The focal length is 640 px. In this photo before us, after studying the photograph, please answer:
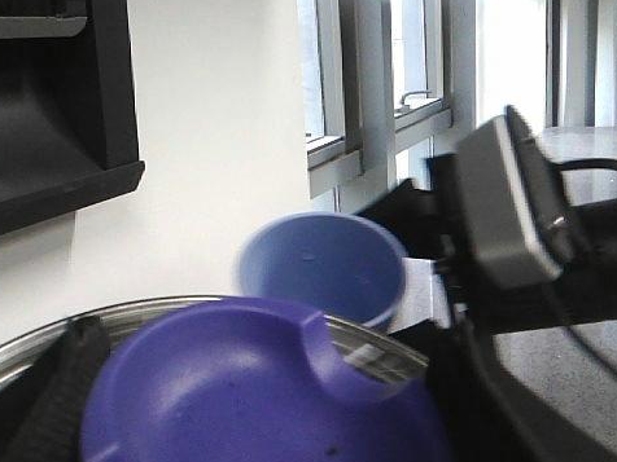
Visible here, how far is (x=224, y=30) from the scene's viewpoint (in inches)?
26.61

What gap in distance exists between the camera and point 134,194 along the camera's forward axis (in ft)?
1.911

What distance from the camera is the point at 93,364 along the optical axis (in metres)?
0.099

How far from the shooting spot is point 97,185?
1.476 ft

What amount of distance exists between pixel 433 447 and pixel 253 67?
67.7 centimetres

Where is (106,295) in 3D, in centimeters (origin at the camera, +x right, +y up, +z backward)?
(-18.0, -5.8, -56.7)

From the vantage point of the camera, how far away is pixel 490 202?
10.76 inches

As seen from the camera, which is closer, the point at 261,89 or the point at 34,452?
the point at 34,452

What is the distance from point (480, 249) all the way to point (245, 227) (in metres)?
0.504

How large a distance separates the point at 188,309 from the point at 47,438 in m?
0.032

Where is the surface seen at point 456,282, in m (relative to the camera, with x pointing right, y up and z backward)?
(0.078, -0.027, -0.344)

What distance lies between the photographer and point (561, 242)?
0.266m

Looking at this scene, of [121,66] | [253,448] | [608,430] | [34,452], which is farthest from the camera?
[608,430]

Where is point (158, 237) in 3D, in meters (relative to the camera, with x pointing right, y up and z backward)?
(-0.147, -0.006, -0.620)

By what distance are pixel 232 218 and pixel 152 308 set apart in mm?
509

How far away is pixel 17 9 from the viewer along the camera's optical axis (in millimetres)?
413

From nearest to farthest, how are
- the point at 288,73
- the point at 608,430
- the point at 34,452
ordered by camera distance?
the point at 34,452 < the point at 608,430 < the point at 288,73

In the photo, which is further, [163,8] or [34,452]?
[163,8]

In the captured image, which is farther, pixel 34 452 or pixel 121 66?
pixel 121 66

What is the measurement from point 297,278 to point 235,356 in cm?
26.6

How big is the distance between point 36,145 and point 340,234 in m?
0.225

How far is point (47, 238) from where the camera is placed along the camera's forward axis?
502mm

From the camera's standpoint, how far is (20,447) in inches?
2.88
